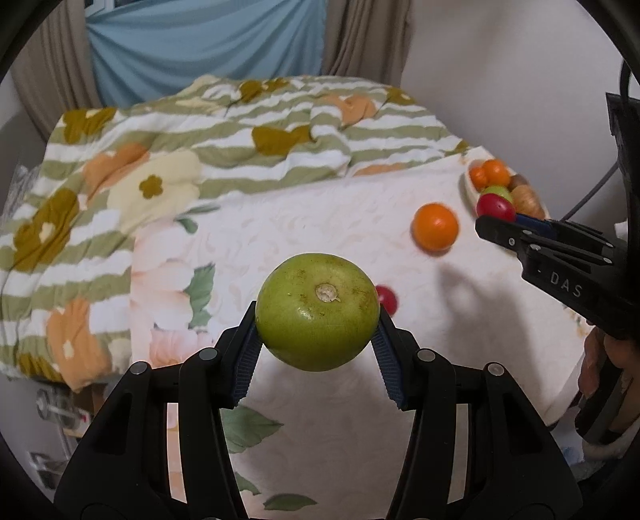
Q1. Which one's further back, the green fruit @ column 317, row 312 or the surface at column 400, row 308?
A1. surface at column 400, row 308

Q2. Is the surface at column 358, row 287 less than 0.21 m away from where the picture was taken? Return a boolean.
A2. True

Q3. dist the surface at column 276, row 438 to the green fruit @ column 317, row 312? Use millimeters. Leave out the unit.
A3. 157

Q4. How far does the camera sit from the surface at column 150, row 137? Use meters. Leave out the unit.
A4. 0.581

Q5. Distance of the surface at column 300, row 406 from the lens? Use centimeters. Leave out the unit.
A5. 17.2

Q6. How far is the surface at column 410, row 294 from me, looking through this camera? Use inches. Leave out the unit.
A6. 9.4

